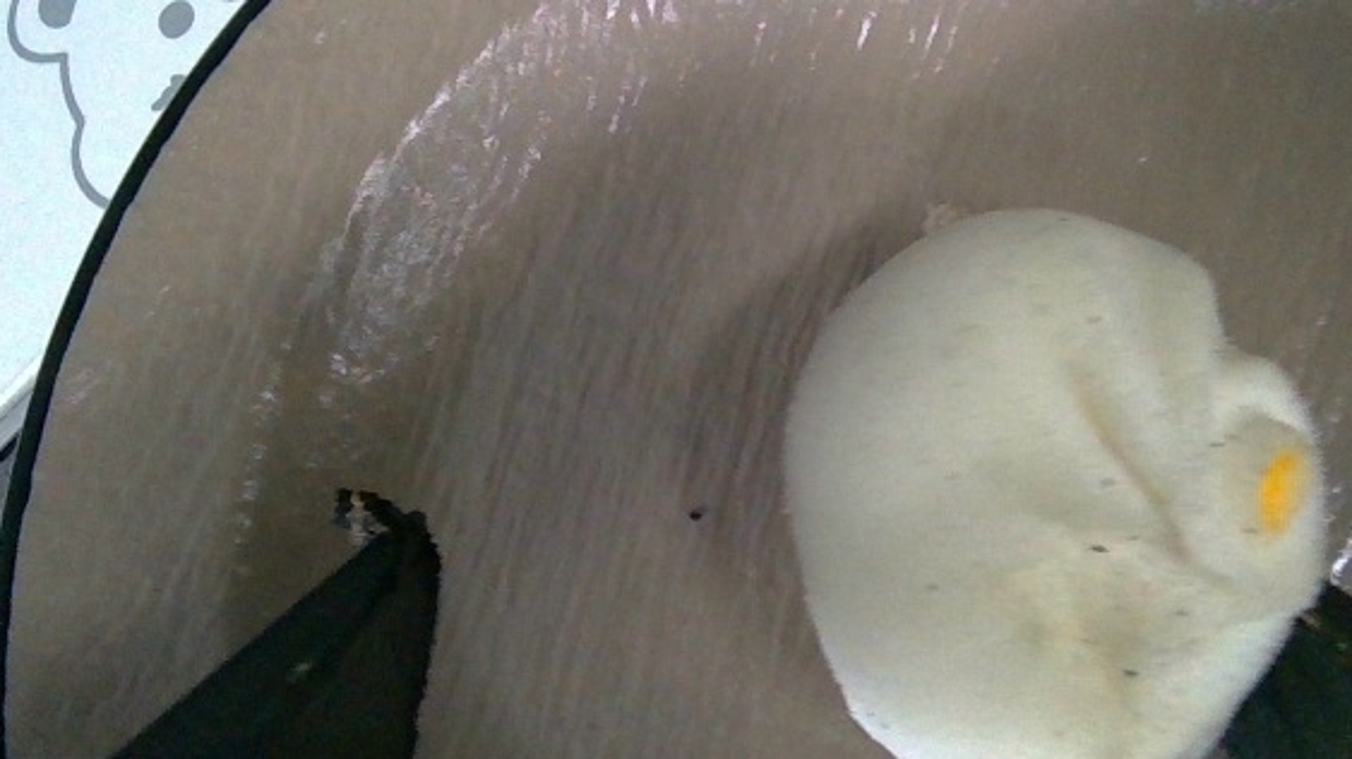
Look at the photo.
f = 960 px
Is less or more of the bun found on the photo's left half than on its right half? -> less
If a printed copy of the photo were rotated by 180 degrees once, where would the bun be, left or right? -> left
